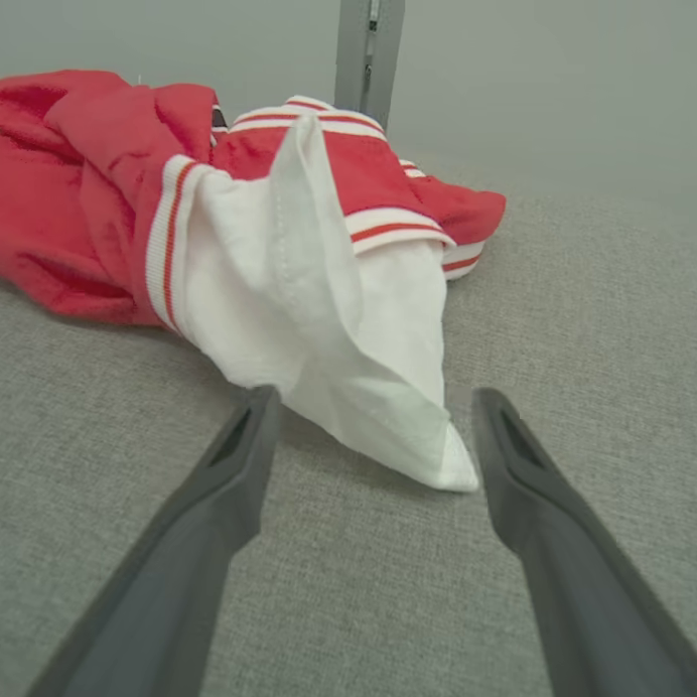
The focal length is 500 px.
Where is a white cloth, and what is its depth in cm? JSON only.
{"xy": [315, 320], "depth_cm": 12.8}
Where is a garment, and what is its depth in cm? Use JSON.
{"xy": [97, 189], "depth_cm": 19.7}
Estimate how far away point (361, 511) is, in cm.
15.7
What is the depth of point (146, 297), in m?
0.158
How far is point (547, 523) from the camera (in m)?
0.075
